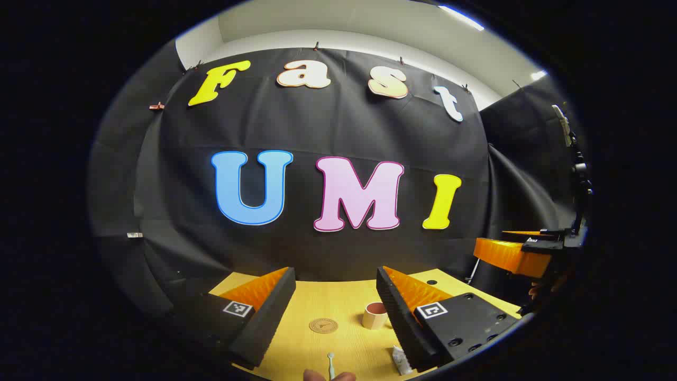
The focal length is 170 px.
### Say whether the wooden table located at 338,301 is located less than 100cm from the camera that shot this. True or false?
true

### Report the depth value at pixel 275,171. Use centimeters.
That's 56.6cm.

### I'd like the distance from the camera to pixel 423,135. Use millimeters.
Somewhere near 637mm.

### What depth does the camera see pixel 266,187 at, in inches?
Roughly 22.2in from the viewpoint.

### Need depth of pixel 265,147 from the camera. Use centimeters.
It's roughly 55.9cm from the lens.

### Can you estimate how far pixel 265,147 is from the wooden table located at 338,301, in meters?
Somewhere around 0.730m.

